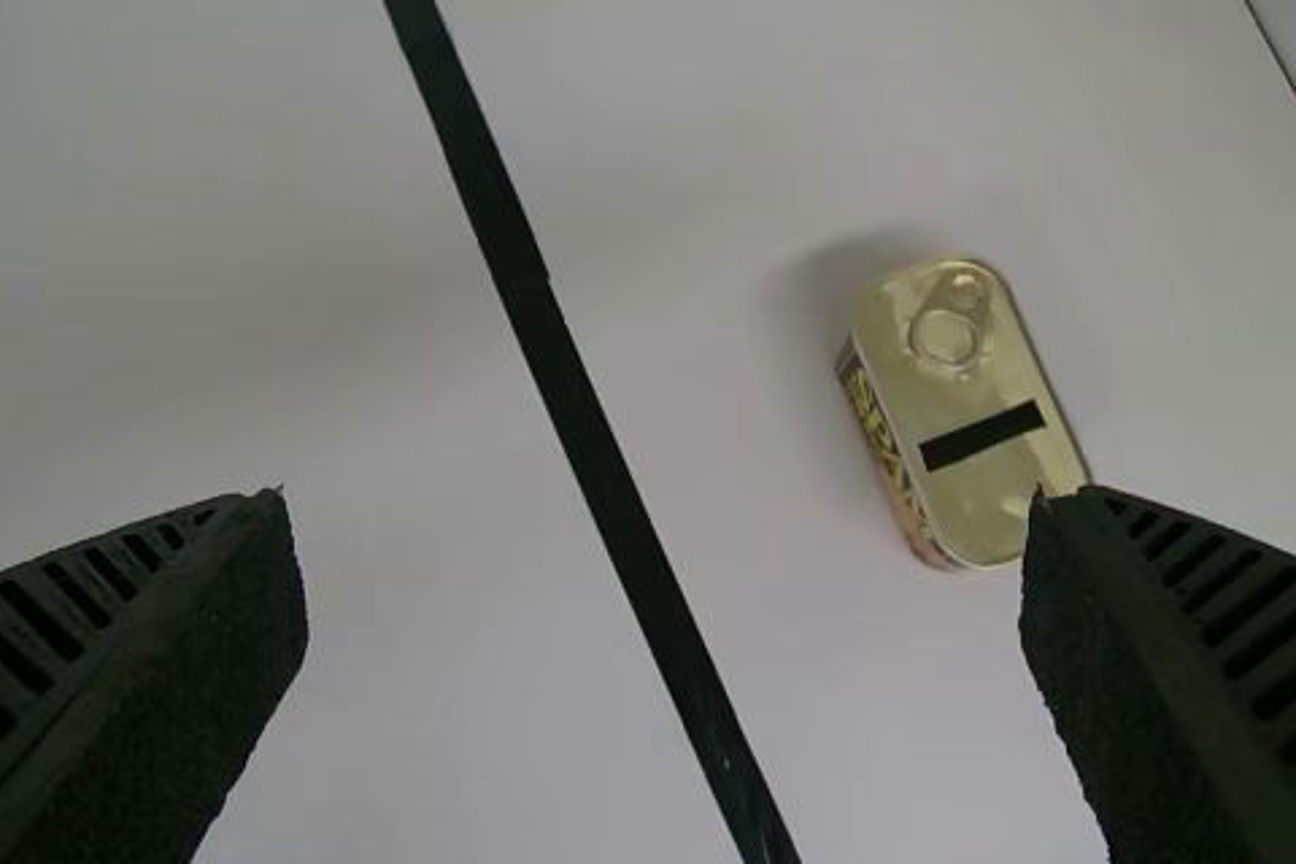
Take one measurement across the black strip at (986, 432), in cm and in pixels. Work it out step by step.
Real span ≈ 4.0 cm
Edges: (925, 458), (1038, 412)
Span in pixels = √((1038 − 925)² + (458 − 412)²) = 122 px
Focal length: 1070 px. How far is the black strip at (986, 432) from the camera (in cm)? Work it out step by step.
Depth = focal length × real span ÷ span in pixels = 1070 × 4.0 ÷ 122 = 35.1 cm
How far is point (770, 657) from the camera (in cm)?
37.0
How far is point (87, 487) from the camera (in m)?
0.367
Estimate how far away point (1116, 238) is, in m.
0.404
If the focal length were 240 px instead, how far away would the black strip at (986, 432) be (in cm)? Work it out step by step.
Depth = focal length × real span ÷ span in pixels = 240 × 4.0 ÷ 122 = 7.9 cm
